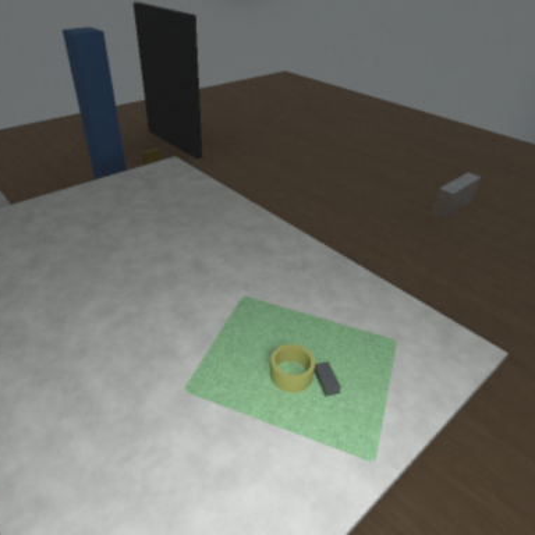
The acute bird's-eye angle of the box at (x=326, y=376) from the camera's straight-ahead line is 18°.
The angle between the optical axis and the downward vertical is 52°.
